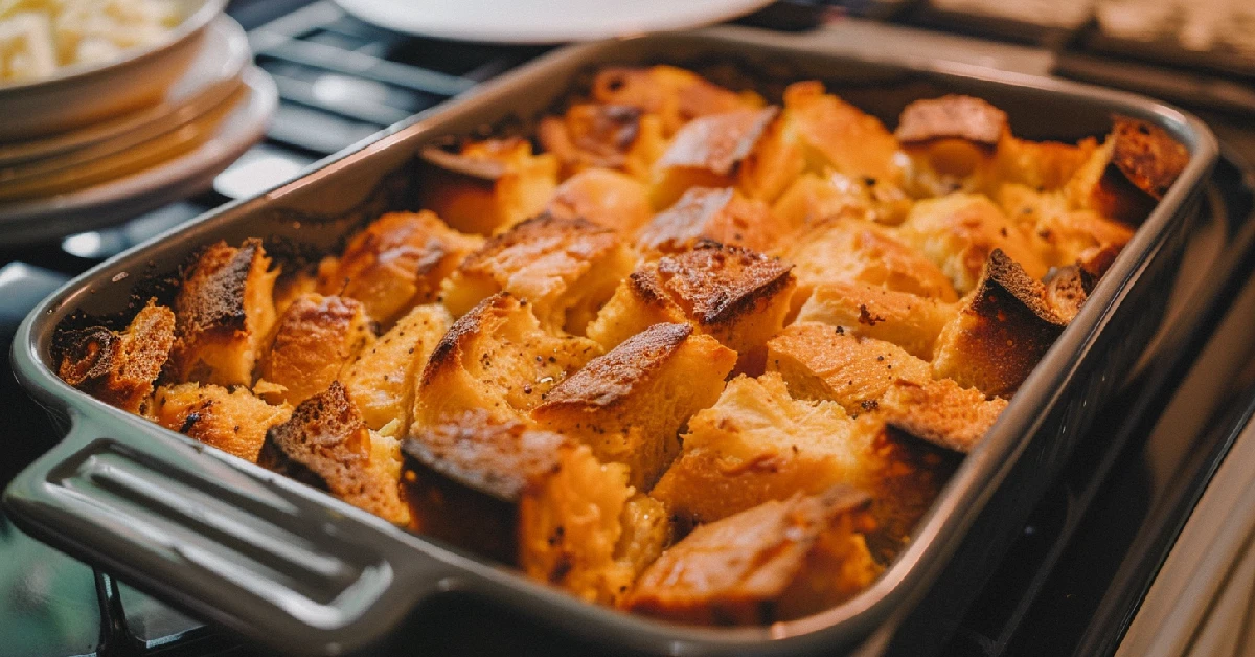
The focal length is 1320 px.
[INFO] the bread cube @ (532, 502) depth from viewpoint: 25 cm
